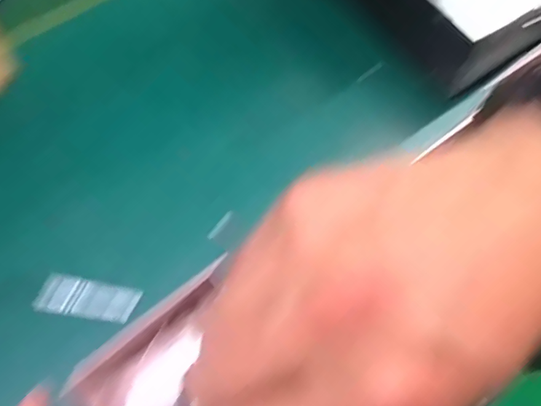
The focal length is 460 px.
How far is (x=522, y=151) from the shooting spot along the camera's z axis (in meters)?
0.14

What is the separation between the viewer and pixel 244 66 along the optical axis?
1.374 ft

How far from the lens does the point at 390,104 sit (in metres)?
0.40

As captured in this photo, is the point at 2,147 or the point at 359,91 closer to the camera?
the point at 2,147

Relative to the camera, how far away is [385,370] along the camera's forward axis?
11.4 cm

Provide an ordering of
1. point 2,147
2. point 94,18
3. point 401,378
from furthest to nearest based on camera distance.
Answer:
point 94,18, point 2,147, point 401,378

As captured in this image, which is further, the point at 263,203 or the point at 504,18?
the point at 263,203

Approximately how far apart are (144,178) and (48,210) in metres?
0.08

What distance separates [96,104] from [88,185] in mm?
72

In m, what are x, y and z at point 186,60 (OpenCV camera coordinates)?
(-0.076, -0.129, 0.413)

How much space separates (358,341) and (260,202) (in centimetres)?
30.9

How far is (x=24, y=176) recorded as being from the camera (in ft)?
1.15

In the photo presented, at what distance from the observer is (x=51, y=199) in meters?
0.36

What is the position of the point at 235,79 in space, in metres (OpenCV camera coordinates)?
(-0.032, -0.114, 0.420)

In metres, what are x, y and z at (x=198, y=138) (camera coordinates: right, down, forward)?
(-0.066, -0.059, 0.419)

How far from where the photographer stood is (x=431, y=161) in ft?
0.47

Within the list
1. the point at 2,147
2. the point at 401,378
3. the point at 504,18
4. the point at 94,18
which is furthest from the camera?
the point at 94,18

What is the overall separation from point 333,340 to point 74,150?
0.33 m

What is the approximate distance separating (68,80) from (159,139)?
0.293 ft

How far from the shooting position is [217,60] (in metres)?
0.42

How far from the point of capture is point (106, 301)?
0.987ft

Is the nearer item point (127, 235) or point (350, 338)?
point (350, 338)

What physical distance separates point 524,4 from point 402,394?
27.2 cm
